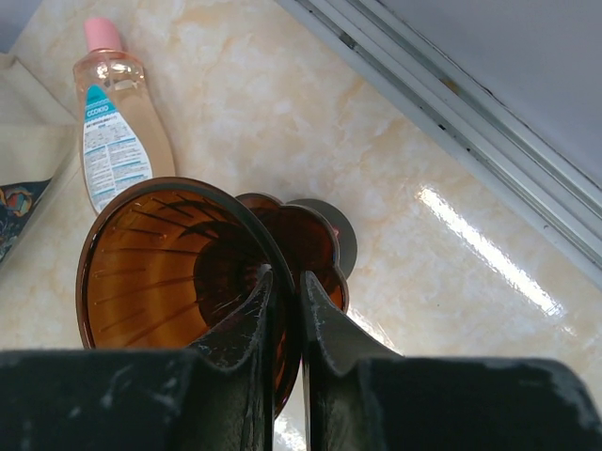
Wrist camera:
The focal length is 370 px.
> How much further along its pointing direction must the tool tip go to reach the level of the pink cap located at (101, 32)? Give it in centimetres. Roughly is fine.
28 centimetres
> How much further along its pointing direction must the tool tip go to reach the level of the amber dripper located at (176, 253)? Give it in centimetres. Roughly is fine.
2 centimetres
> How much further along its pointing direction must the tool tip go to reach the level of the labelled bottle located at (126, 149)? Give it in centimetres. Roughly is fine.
18 centimetres
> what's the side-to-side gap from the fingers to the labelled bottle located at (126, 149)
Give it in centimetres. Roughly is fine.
left 15 centimetres
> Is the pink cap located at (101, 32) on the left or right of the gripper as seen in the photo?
left
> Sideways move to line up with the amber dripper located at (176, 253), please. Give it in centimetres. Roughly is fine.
left 5 centimetres
